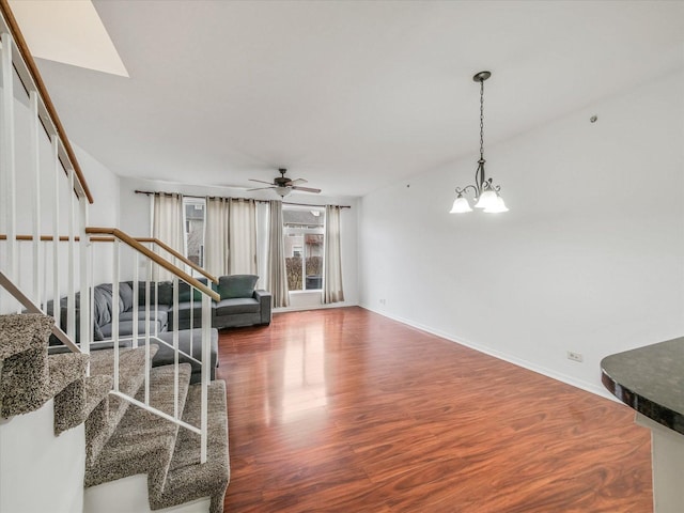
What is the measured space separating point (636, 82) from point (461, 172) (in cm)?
193

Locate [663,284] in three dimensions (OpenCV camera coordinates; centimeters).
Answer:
(262, 23, 231)

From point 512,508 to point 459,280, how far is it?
299cm

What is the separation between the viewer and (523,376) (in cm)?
307

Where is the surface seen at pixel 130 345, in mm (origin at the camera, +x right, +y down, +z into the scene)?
(-2029, 858, 2723)

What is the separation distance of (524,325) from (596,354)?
0.70 metres

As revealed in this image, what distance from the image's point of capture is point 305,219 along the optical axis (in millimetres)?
6793

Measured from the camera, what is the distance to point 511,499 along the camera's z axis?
1.58 meters

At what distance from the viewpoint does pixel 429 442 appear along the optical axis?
203 centimetres

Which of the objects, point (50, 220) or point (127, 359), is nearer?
point (127, 359)

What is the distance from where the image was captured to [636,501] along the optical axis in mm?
1554

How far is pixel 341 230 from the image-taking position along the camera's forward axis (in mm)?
6941

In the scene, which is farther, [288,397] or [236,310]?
[236,310]

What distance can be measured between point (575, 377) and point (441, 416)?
1.60 m

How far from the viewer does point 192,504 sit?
58.2 inches

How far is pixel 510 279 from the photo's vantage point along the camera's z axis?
3477mm

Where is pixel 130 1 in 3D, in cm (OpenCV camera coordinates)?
(-114, -137, 153)

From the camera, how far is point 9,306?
7.58ft

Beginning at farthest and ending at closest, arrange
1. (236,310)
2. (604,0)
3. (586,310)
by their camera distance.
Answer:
1. (236,310)
2. (586,310)
3. (604,0)

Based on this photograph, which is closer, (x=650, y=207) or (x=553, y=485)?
(x=553, y=485)

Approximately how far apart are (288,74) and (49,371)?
224cm

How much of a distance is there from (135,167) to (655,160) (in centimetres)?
632

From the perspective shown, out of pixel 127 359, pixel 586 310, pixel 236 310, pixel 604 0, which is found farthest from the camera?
pixel 236 310
